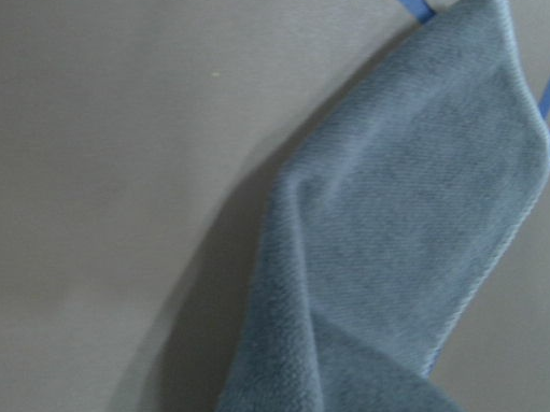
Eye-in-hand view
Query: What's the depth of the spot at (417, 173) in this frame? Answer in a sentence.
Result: The camera is separated from the spot at (417, 173) by 23.1cm.
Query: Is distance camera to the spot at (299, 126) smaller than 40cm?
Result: yes
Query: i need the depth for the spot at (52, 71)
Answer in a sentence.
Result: The spot at (52, 71) lies at roughly 16.2cm from the camera.
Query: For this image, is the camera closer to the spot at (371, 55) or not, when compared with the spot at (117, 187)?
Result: no
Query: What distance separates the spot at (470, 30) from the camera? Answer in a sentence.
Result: The spot at (470, 30) is at a depth of 23.1cm.
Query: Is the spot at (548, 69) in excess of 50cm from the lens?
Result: no
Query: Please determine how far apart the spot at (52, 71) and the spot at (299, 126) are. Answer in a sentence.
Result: Between the spot at (52, 71) and the spot at (299, 126), the distance is 9.4cm.
